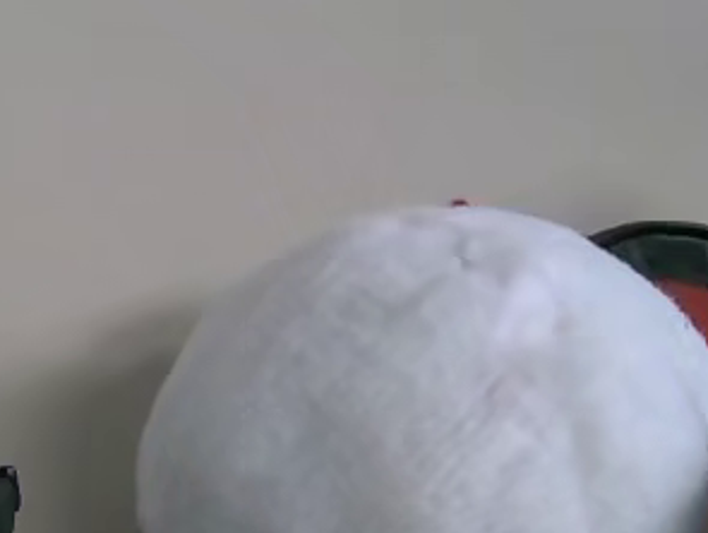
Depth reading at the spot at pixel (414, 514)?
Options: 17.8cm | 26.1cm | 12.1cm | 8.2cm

8.2cm

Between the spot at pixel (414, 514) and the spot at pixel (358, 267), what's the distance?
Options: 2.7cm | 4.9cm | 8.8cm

2.7cm

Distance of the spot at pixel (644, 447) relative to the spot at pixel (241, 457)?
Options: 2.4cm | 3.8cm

3.8cm

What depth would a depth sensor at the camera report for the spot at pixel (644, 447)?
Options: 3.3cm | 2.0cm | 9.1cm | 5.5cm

9.1cm

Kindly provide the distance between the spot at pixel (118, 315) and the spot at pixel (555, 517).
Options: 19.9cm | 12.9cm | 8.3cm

8.3cm

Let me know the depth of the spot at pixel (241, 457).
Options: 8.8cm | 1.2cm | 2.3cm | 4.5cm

8.8cm

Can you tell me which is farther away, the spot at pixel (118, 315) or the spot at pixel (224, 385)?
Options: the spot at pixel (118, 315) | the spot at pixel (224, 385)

the spot at pixel (118, 315)

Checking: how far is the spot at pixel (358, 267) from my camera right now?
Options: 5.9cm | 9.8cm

9.8cm

